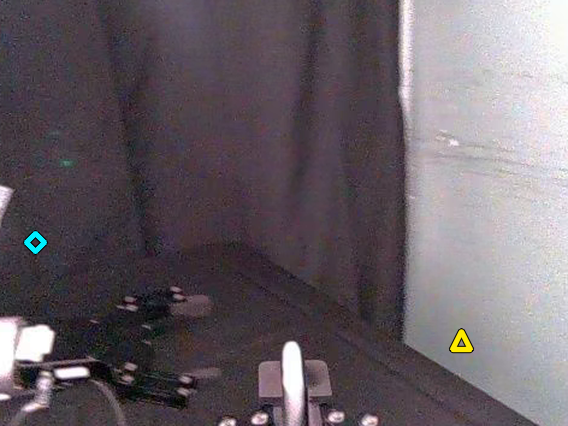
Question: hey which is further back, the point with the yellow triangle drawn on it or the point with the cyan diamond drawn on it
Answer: point with the yellow triangle drawn on it

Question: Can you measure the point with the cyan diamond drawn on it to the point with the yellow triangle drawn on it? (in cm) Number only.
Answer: 75.9

